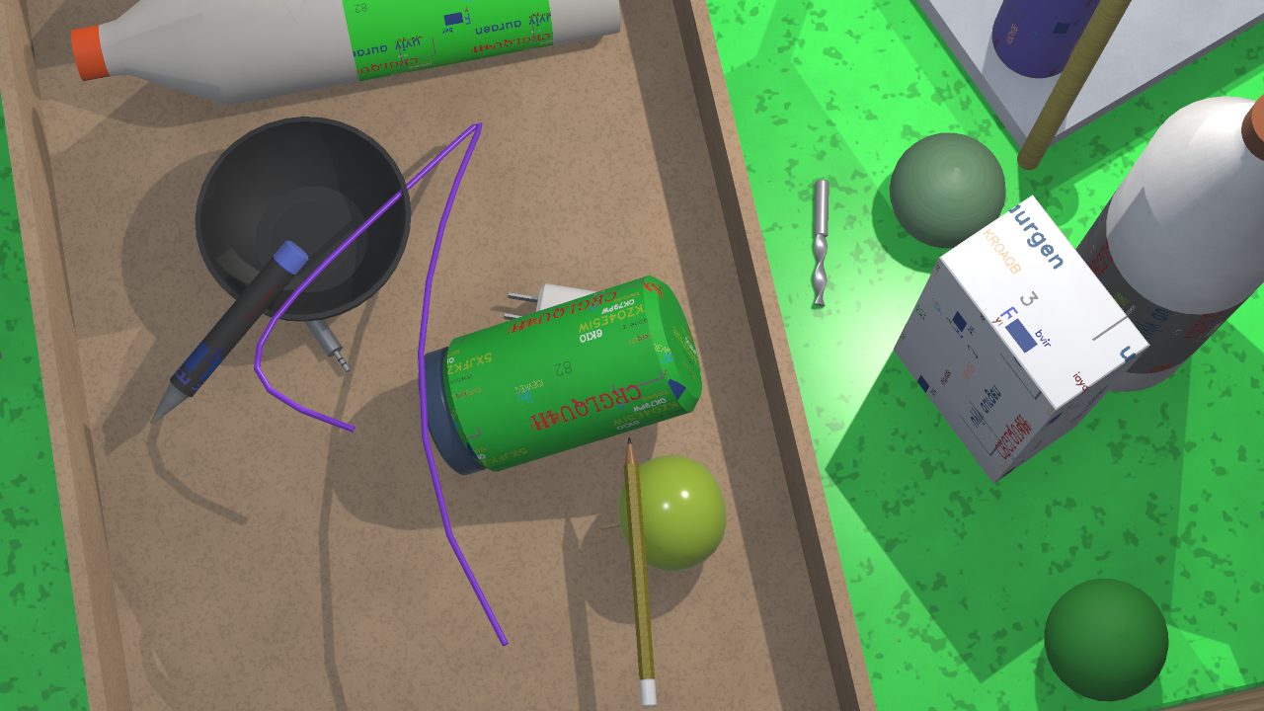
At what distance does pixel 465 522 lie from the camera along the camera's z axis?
1.226m

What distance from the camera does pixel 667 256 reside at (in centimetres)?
127.1

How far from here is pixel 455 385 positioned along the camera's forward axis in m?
1.167

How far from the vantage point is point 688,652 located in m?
1.208

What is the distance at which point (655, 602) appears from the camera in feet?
3.988

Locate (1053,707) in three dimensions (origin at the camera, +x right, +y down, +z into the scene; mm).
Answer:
(235, 196, 1207)

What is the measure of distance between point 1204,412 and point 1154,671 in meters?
0.172

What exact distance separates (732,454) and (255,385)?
0.908 ft

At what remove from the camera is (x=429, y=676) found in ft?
3.942

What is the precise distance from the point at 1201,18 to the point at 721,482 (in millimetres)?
407

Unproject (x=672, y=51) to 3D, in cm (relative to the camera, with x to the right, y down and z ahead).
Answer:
(2.5, -18.3, 130.7)

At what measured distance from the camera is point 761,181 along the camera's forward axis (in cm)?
128.9

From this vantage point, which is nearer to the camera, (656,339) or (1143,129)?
(656,339)

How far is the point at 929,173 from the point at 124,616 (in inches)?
20.29

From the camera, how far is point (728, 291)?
126.6cm

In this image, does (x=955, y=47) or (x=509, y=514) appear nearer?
(x=509, y=514)

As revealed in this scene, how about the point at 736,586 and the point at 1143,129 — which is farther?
the point at 1143,129
